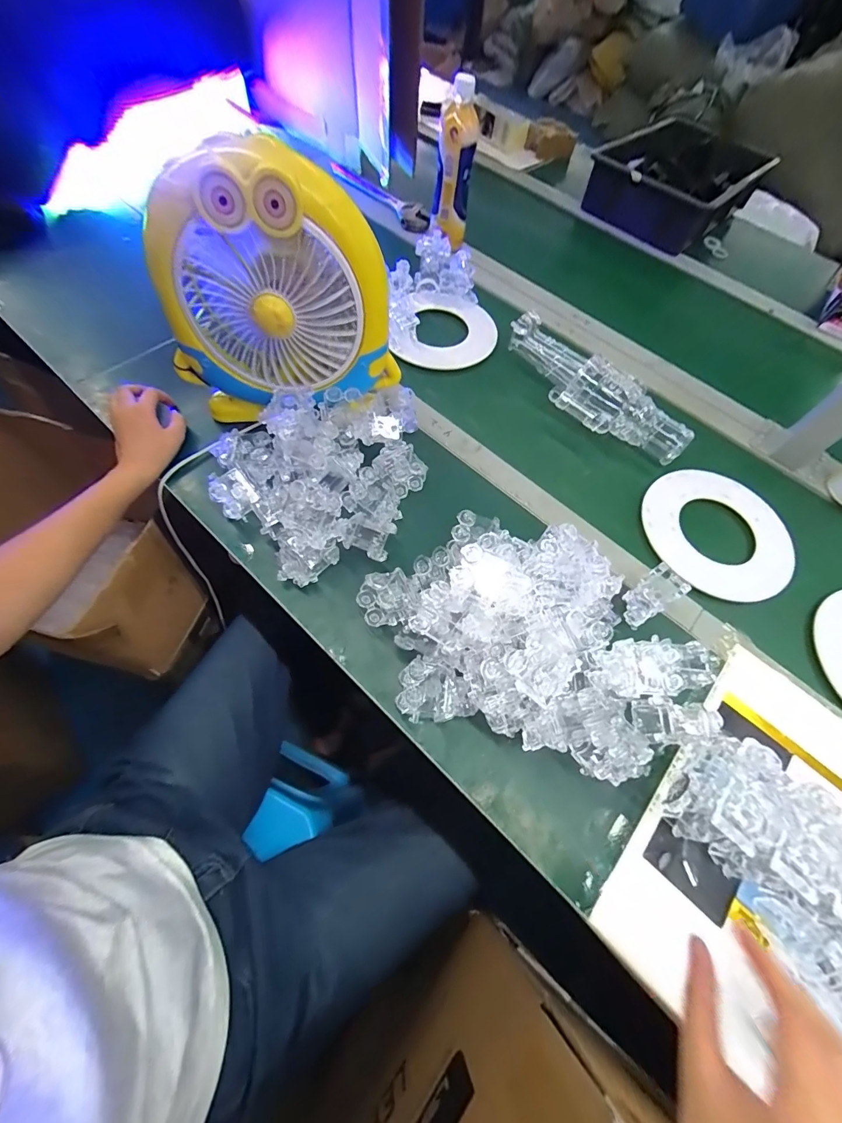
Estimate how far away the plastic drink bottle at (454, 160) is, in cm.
70.5
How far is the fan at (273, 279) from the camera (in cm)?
47.1
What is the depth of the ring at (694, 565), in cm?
54.4
